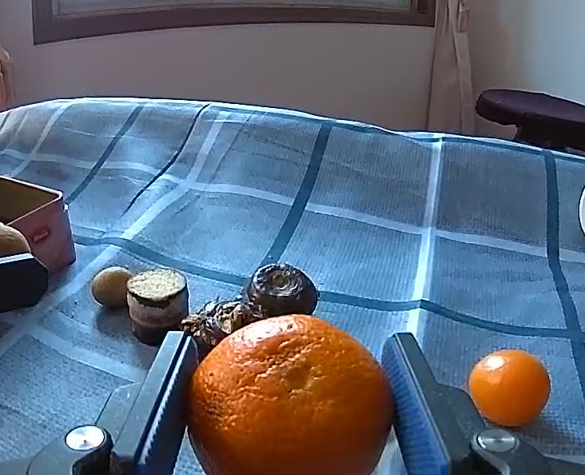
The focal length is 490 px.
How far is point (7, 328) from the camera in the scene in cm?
24.7

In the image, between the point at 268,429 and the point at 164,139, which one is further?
the point at 164,139

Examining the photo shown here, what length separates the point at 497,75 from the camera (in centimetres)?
231.0

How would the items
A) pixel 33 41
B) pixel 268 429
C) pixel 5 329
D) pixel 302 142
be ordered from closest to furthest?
1. pixel 268 429
2. pixel 5 329
3. pixel 302 142
4. pixel 33 41

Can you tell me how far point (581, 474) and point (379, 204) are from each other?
1.084ft

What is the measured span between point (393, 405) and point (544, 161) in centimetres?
36.0

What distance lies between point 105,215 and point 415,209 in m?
0.251

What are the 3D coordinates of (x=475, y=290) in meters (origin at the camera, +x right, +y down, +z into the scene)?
(0.120, 0.036, 0.306)

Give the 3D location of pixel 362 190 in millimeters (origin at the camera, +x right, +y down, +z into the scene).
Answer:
(58, -38, 401)

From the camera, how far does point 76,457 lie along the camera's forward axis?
0.229 feet

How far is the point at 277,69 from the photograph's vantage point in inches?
65.84

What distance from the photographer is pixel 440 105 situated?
2316 millimetres

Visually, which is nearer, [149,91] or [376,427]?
[376,427]

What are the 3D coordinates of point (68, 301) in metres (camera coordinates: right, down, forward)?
(-0.137, 0.040, 0.278)

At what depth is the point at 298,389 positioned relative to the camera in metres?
0.094

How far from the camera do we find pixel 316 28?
1.725 meters

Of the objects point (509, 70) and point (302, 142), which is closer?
point (302, 142)

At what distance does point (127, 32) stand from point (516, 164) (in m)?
1.207

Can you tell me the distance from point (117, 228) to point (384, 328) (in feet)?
0.691

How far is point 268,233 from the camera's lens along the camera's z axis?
0.364 metres

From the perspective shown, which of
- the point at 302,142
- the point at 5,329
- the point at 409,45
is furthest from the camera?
the point at 409,45

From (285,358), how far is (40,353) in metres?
0.193

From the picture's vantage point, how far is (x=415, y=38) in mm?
2134
